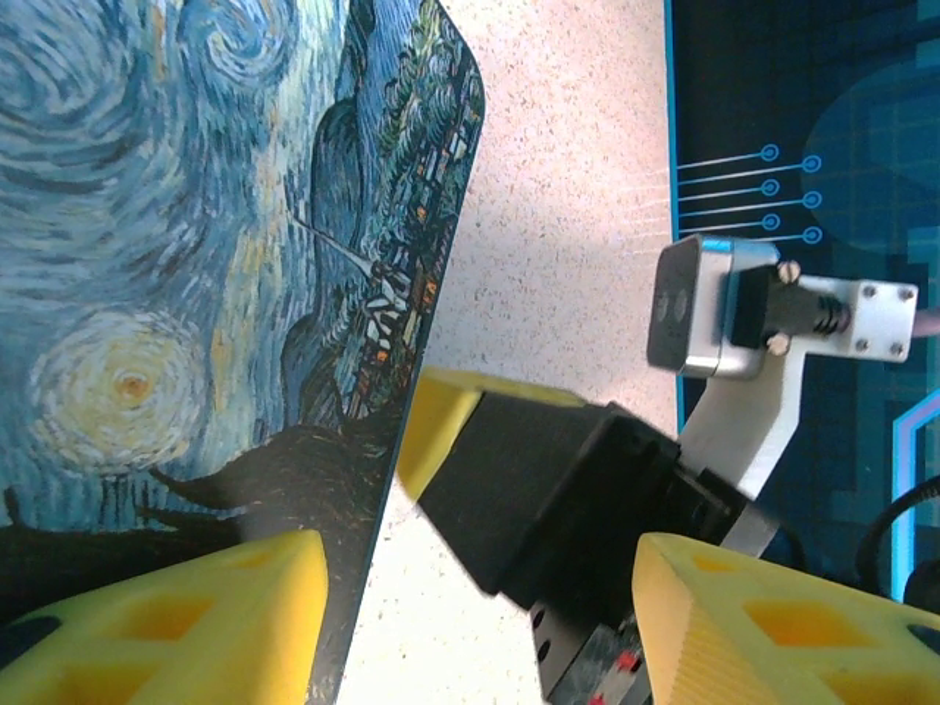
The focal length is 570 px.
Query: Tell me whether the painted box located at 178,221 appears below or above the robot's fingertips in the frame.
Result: above
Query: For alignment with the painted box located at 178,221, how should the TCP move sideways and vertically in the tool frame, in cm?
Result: 4.5cm to the left, 5.2cm up
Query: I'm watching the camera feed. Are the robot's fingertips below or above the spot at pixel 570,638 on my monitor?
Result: above
